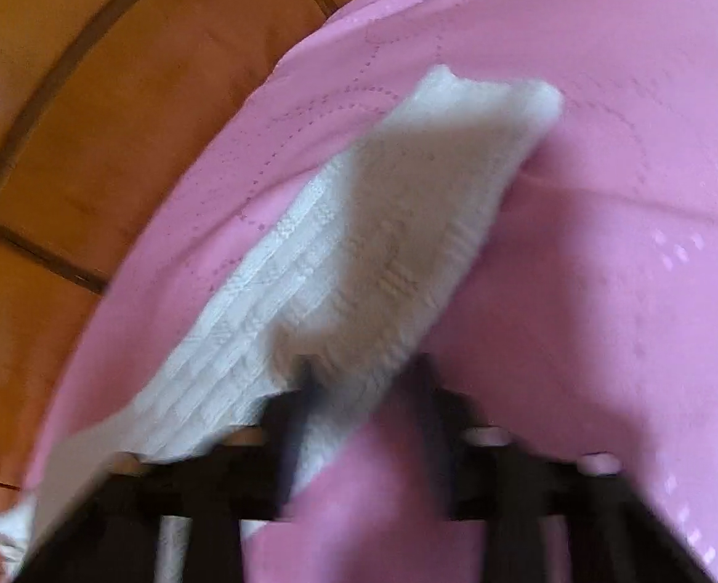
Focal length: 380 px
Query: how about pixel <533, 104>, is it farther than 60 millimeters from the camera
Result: yes
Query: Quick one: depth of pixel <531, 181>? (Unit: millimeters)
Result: 146 millimeters
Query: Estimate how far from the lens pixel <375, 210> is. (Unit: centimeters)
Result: 16.8 centimeters
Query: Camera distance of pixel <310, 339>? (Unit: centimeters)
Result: 15.9 centimeters
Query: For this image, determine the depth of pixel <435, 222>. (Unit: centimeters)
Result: 14.8 centimeters
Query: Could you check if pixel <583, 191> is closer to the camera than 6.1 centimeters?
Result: no
